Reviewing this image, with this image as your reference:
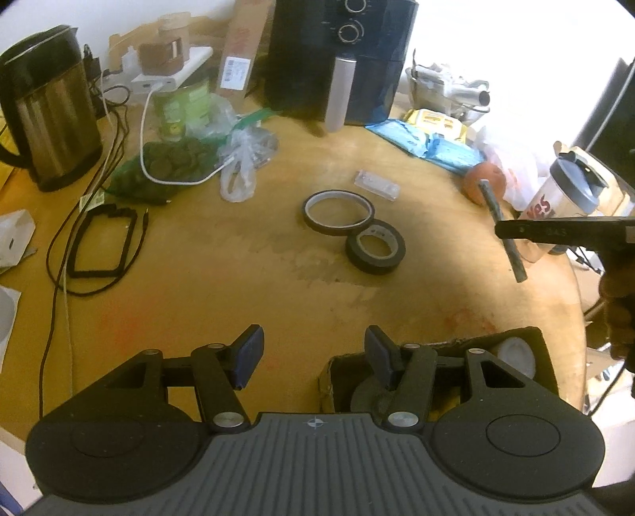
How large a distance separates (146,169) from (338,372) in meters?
0.333

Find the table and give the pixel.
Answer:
[237,285]

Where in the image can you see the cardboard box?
[436, 343]

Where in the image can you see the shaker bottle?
(563, 206)

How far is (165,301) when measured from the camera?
0.284 metres

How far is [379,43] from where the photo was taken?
0.380 meters

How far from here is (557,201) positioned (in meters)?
0.295

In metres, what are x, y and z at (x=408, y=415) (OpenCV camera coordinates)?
(0.022, 0.035, 0.061)

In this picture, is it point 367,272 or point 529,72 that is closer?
point 367,272

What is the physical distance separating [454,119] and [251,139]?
438 millimetres

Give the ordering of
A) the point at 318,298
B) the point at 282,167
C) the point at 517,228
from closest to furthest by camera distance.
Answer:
the point at 517,228
the point at 318,298
the point at 282,167

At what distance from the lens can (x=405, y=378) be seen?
8.0cm

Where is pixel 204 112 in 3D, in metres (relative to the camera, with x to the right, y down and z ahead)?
(-0.184, -0.254, 0.420)

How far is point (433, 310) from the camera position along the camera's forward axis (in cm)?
32.8

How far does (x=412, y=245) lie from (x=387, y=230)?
4.6 centimetres

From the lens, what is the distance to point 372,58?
1.322 ft

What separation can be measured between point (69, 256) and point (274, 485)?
1.298 ft

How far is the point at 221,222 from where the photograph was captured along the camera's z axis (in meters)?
0.352

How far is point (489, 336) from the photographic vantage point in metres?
0.238

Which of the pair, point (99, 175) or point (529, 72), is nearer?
point (99, 175)
